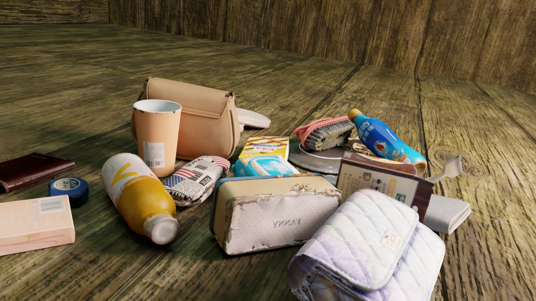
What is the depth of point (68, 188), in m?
0.547
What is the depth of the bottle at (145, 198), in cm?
52.9
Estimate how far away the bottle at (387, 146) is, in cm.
81.7
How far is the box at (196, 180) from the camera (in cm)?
63.3
